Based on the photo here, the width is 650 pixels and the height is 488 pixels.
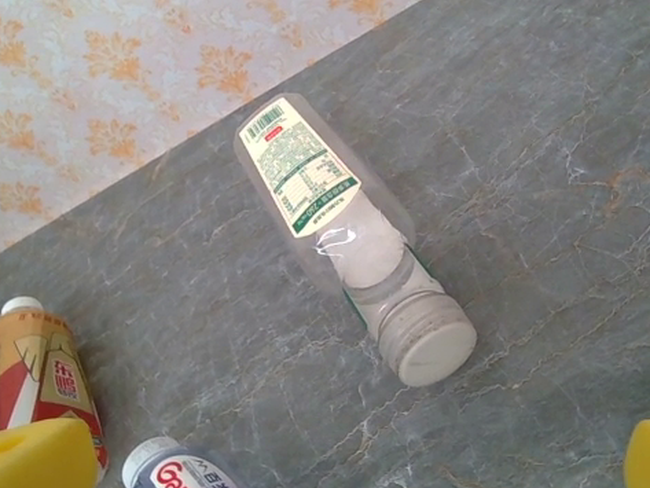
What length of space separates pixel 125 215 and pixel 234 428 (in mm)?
289

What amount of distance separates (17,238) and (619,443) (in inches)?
25.74

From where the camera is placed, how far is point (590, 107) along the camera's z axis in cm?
28.7

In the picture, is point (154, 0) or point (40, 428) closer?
point (40, 428)

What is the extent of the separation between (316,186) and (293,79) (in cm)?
24.5

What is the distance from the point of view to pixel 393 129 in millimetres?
372

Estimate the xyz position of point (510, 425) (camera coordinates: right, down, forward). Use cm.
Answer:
(7.8, 7.7, 22.2)

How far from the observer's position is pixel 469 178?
12.19 inches

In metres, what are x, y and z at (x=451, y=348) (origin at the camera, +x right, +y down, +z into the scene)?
(0.054, 0.044, 0.225)

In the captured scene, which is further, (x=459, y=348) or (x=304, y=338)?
(x=304, y=338)

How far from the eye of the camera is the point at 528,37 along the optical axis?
1.136 ft

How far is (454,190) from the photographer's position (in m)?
0.31

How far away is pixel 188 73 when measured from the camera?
495mm

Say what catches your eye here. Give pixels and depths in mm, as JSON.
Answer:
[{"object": "green-labelled bottle", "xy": [353, 234], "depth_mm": 256}]

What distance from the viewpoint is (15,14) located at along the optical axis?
452 mm

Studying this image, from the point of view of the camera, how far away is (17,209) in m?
0.61

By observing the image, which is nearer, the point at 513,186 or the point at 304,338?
the point at 513,186

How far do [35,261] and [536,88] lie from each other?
0.52 m
